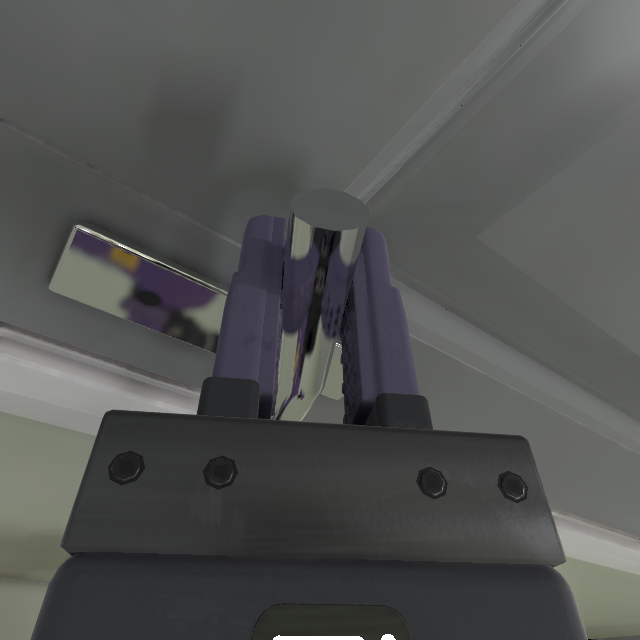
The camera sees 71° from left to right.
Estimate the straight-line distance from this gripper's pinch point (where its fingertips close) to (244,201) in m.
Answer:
0.040

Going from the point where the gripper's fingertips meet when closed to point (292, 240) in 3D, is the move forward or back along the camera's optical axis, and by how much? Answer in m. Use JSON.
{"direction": "back", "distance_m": 0.034}

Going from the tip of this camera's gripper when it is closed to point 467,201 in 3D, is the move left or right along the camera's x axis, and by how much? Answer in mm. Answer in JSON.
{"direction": "right", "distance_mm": 55}

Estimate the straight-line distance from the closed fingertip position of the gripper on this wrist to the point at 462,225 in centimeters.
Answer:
7.0

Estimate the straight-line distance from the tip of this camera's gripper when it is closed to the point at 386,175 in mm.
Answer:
46

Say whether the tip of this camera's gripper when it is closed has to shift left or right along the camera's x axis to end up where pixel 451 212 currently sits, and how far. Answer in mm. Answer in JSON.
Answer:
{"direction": "right", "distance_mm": 51}

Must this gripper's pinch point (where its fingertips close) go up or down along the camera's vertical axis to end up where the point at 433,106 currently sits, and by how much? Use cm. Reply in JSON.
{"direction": "up", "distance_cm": 4.1}

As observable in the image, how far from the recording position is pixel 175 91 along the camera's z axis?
12.6cm

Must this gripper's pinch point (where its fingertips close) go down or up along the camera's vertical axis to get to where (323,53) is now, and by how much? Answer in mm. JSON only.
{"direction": "up", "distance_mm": 49}

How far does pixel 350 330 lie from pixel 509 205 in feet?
0.304

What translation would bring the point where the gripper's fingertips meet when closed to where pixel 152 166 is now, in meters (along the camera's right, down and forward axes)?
(-0.052, -0.027, 0.016)

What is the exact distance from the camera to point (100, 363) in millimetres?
227

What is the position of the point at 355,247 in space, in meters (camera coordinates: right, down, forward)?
(0.007, -0.015, 0.094)

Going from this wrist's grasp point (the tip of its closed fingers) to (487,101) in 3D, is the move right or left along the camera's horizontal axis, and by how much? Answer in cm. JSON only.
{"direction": "right", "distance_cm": 5.4}

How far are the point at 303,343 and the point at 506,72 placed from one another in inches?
4.01

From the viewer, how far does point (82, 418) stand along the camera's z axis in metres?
0.242

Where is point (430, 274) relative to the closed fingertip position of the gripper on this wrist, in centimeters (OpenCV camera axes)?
(5.0, 0.2, 6.8)

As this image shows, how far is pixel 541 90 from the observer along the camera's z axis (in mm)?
136

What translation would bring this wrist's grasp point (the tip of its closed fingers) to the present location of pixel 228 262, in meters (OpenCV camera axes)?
(-0.034, -0.001, 0.048)

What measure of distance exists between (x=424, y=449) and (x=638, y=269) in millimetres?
166
